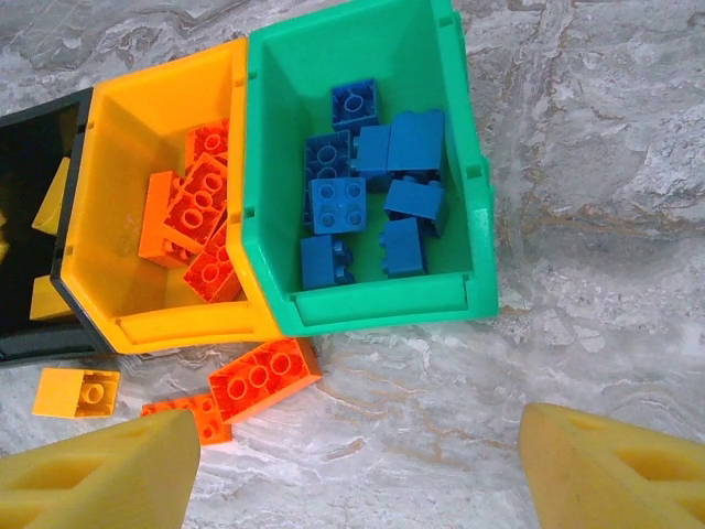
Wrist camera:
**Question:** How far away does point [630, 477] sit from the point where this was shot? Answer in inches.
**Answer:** That's 2.4 in.

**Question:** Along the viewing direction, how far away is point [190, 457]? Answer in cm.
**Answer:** 9.1 cm, roughly.

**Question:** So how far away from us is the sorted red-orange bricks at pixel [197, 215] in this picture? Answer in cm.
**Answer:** 29.1 cm or so.

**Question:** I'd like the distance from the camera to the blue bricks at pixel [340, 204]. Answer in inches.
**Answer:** Approximately 9.9 in.

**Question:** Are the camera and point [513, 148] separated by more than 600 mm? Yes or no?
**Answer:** No.

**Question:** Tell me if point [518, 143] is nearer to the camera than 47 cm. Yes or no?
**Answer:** Yes.

